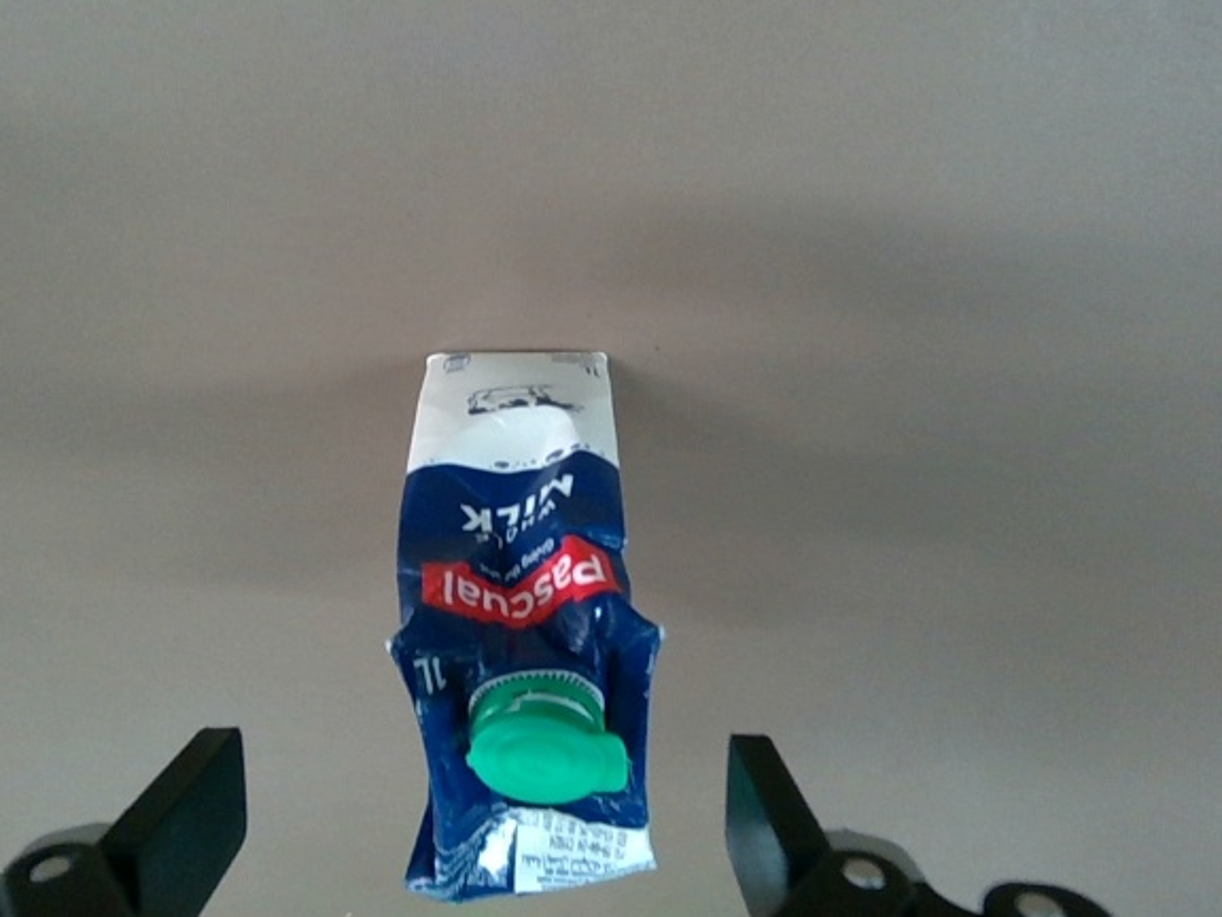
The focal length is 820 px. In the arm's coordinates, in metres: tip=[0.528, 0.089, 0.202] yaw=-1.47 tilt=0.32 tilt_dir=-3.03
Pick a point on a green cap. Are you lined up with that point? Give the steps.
Green cap: pixel (546, 750)
Going straight down, the gripper lands at: (497, 706)
Error right in the picture ≈ 0.010 m
Error up in the picture ≈ -0.009 m
Picture right, in the arm's axes = (cos(yaw), sin(yaw)) = (cos(-1.47), sin(-1.47)) = (0.101, -0.995)
Picture up, in the arm's axes = (-sin(yaw), cos(yaw)) = (0.995, 0.101)
Move = error right · picture right + error up · picture up = 0.010 · (0.101, -0.995) + (-0.009) · (0.995, 0.101) = (-0.008, -0.011) m
New position = tip + move = (0.528, 0.089) + (-0.008, -0.011) = (0.520, 0.078) m
Distance to move = √((-0.008)² + (-0.011)²) = 0.014 m
Lined up (within 0.02 m)? 0.014 < 0.02, so yes
